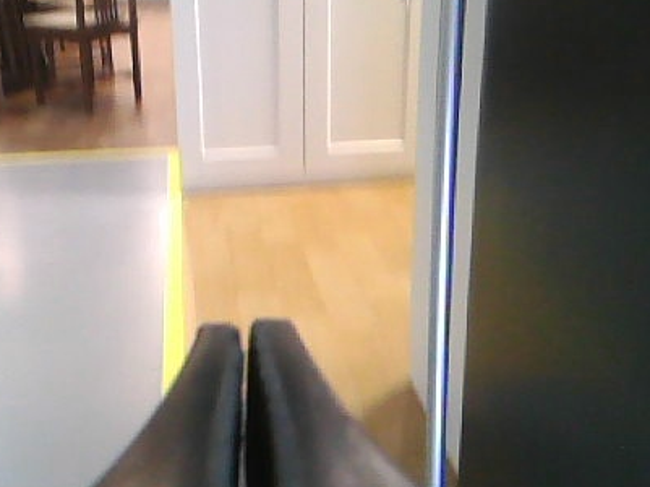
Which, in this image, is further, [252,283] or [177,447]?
[252,283]

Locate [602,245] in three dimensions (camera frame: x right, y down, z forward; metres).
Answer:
(0.275, 0.001, 0.838)

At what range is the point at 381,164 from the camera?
2.608m

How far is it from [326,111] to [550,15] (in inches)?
65.07

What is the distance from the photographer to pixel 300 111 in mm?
2504

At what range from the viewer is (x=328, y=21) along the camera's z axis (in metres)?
2.423

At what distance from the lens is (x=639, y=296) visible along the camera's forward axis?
781 mm

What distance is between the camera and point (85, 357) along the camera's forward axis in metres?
1.802

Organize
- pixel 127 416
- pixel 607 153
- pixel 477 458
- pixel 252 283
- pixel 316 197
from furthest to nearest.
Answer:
1. pixel 316 197
2. pixel 252 283
3. pixel 127 416
4. pixel 477 458
5. pixel 607 153

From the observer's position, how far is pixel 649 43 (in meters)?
0.730

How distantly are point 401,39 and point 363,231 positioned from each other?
66.1 centimetres

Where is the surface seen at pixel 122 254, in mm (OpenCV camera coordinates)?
(-569, 34, 2199)

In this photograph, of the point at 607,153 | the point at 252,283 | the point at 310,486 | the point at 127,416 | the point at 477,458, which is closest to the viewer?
the point at 310,486

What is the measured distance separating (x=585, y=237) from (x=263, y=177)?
1747mm

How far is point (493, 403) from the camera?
3.820 ft

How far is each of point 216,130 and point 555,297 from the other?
170.2 cm

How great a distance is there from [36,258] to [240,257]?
0.585 metres

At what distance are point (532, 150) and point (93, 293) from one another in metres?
1.373

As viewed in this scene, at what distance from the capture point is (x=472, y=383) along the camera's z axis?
1.234m

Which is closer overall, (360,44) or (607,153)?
(607,153)

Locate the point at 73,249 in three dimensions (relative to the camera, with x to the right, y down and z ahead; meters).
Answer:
(-0.721, 0.021, 2.237)

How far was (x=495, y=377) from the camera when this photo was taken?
1149 mm

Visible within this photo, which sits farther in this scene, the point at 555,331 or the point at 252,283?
the point at 252,283
